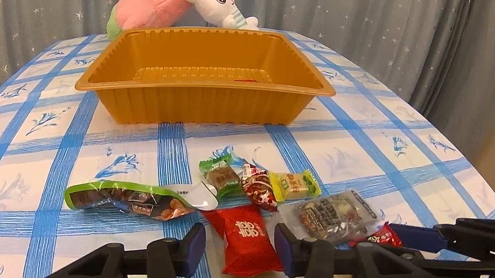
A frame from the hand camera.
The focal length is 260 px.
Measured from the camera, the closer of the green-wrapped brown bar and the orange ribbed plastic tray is the green-wrapped brown bar.
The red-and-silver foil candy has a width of 0.023 meters.
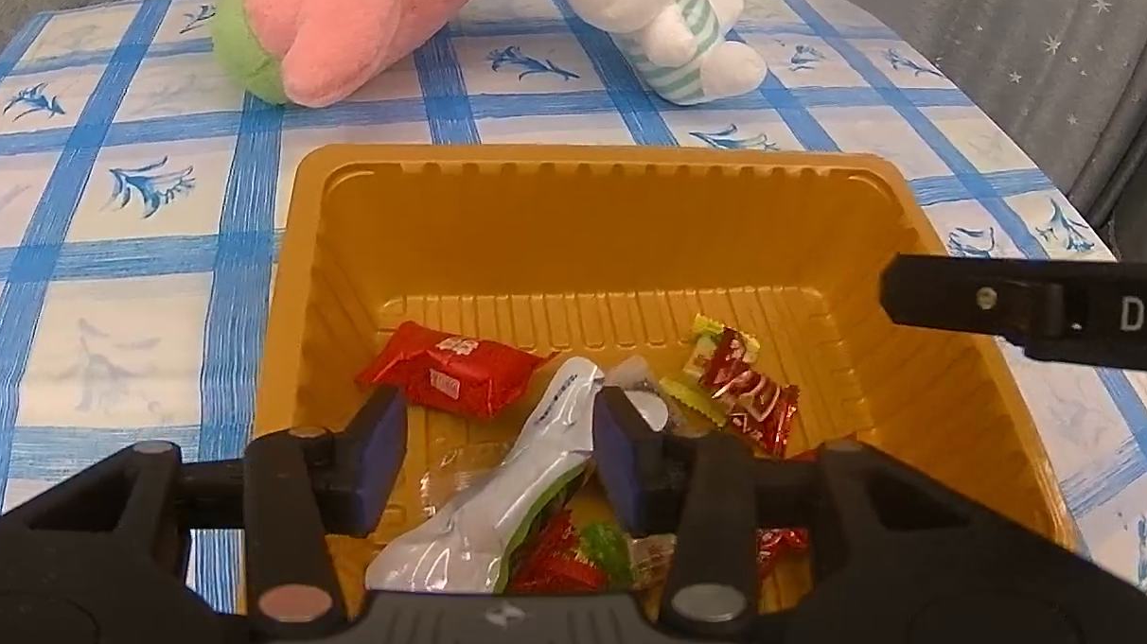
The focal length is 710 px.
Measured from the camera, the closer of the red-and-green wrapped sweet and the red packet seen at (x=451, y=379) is the red-and-green wrapped sweet.
